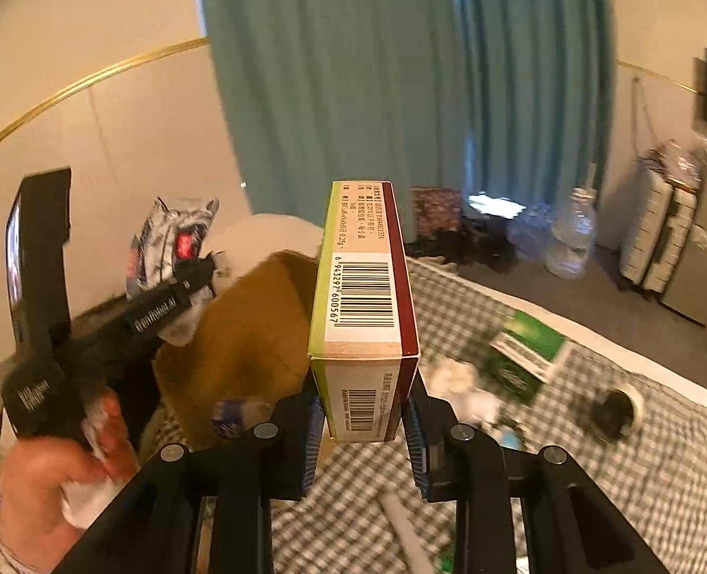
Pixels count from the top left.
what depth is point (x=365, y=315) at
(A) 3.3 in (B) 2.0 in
(A) 3.3 in
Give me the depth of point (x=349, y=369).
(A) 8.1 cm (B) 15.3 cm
(A) 8.1 cm
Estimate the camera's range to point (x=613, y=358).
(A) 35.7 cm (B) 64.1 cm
(A) 35.7 cm
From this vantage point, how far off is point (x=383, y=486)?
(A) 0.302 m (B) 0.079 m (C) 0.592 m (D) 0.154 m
(A) 0.302 m
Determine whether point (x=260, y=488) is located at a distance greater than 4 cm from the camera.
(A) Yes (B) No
(A) Yes
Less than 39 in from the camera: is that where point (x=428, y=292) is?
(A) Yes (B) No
(A) Yes
